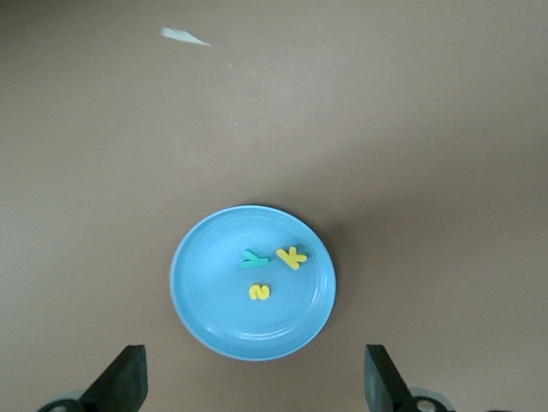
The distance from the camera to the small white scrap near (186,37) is 41.7cm.
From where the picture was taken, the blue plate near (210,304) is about 46.2cm away.
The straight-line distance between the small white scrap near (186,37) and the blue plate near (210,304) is 31.4cm.
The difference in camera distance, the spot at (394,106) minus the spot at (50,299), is -6.4cm.
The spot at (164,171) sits 44.5cm from the camera.
